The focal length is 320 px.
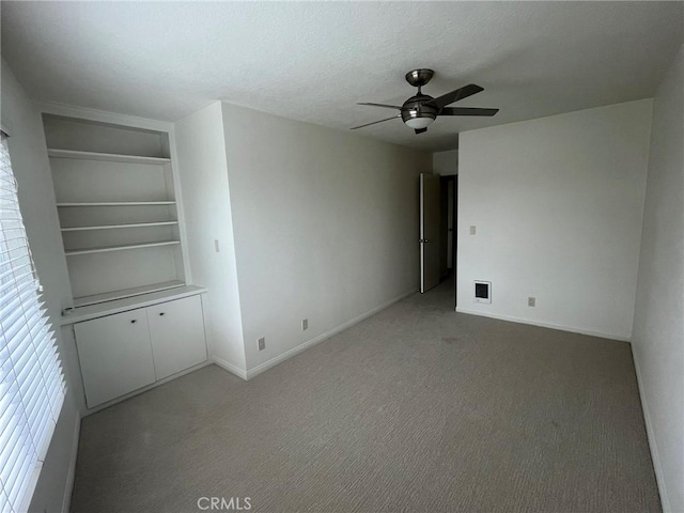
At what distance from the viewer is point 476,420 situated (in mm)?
2227

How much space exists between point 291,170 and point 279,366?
193cm

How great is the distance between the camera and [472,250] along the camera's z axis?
422 cm

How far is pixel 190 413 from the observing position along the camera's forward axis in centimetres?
245

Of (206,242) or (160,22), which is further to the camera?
(206,242)

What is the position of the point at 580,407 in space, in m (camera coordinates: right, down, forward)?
(1.73, 1.10, 2.30)

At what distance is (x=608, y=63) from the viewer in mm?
2107

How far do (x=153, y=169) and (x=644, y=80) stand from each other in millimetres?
4360

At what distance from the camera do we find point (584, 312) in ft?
11.6

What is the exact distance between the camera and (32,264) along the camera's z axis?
1.80 meters

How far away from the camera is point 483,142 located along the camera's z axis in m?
3.95

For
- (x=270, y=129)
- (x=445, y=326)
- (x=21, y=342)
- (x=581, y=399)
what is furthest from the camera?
(x=445, y=326)

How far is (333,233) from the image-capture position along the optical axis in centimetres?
372

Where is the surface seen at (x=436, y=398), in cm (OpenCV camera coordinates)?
(74, 111, 250)

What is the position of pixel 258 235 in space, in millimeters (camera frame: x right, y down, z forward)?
(-770, -191, 2916)

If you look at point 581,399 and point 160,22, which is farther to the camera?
point 581,399

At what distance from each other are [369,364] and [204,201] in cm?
218

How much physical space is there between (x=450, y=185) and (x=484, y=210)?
274cm

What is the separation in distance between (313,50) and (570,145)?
306 centimetres

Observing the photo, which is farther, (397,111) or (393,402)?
(397,111)

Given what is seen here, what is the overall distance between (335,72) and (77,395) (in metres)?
3.01

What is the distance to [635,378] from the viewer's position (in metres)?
2.62

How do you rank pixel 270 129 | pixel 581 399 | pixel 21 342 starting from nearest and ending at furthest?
pixel 21 342 < pixel 581 399 < pixel 270 129
